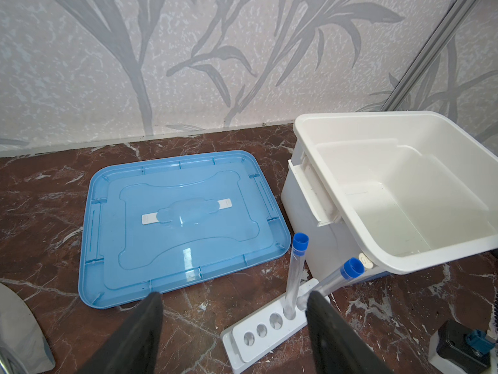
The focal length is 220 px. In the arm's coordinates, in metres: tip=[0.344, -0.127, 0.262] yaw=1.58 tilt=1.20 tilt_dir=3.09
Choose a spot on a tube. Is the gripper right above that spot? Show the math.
Tube: pixel (300, 239)
Spot straight below the gripper: (205, 360)
Error right in the picture ≈ 0.087 m
Error up in the picture ≈ 0.084 m
Picture right, in the arm's axes = (cos(yaw), sin(yaw)) = (cos(1.58), sin(1.58)) = (-0.009, 1.000)
Picture up, in the arm's axes = (-sin(yaw), cos(yaw)) = (-1.000, -0.009)
Move = error right * picture right + error up * picture up = 0.087 * (-0.009, 1.000) + 0.084 * (-1.000, -0.009) = (-0.085, 0.086) m
Target = tip + move = (0.344, -0.127) + (-0.085, 0.086) = (0.259, -0.041) m
Distance to move = sqrt((-0.085)^2 + 0.086^2) = 0.121 m
Lined up (within 0.02 m)? 0.121 >= 0.02, so no
